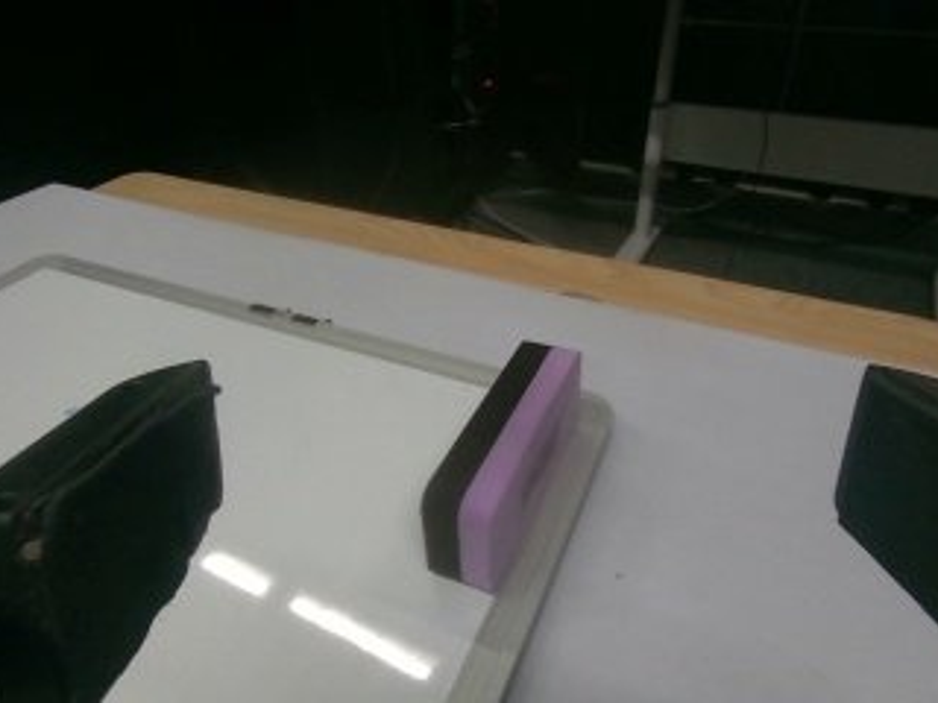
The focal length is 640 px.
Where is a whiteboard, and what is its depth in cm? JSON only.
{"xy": [309, 616], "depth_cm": 24.6}
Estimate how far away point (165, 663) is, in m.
0.233
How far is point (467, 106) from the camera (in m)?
2.001
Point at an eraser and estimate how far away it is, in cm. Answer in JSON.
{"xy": [496, 473], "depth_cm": 23.7}
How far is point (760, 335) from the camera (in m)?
0.429
